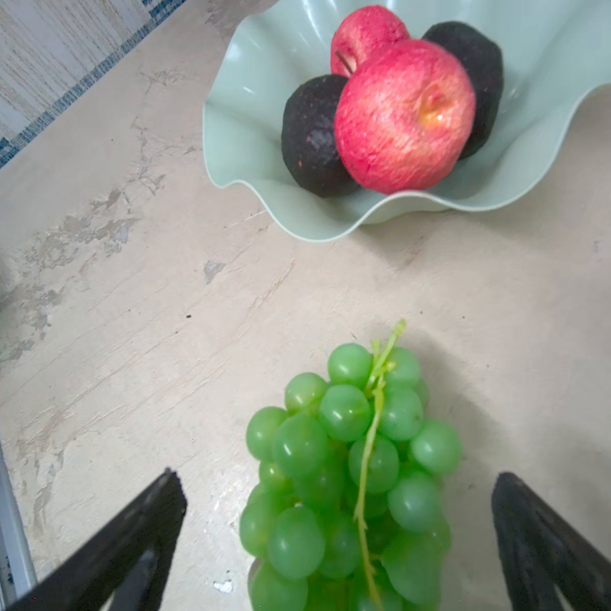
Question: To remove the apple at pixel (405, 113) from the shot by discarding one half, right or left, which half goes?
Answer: right

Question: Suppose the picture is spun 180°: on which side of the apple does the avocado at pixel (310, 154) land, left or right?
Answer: right

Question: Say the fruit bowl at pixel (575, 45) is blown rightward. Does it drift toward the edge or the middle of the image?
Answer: the edge

